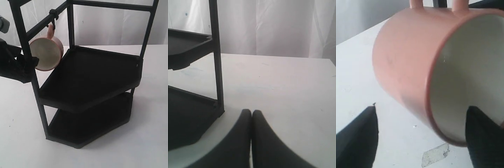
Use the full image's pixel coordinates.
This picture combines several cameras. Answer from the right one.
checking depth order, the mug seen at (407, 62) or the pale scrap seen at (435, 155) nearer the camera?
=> the mug
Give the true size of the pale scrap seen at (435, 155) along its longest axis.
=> 48 millimeters
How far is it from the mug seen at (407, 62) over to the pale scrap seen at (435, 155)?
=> 259 millimeters
